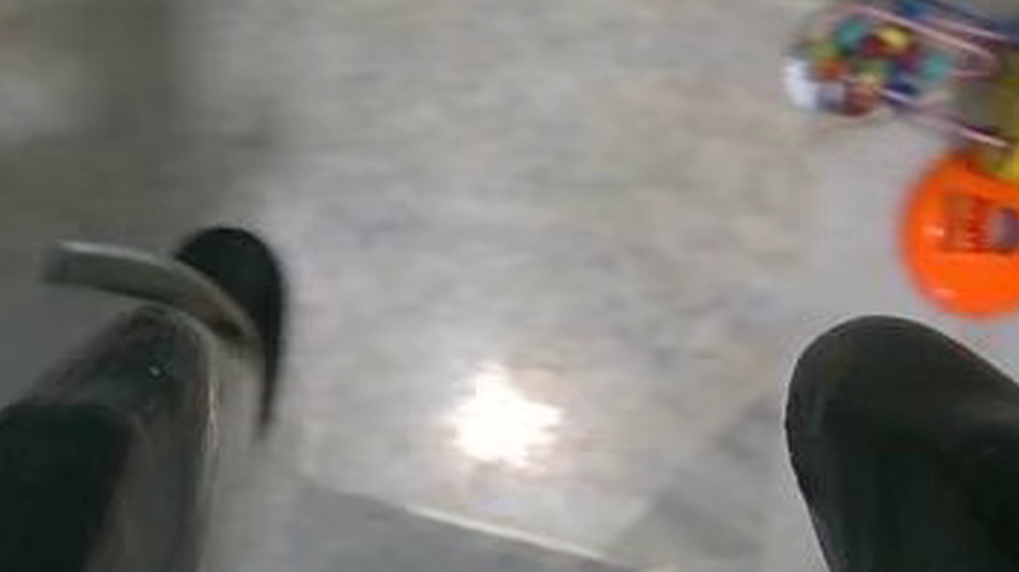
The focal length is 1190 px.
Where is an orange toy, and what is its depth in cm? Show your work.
Location: (979, 237)
Edges: (988, 317), (995, 180)
Span in pixels = √((995 - 988)² + (317 - 180)²) = 137 px
Actual span ≈ 7.5 cm
Depth = focal length × actual span / span in pixels = 1190 × 7.5 / 137 = 65.1 cm
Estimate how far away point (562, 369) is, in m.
0.64
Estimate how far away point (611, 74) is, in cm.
63.2
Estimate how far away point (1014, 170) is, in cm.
58.3
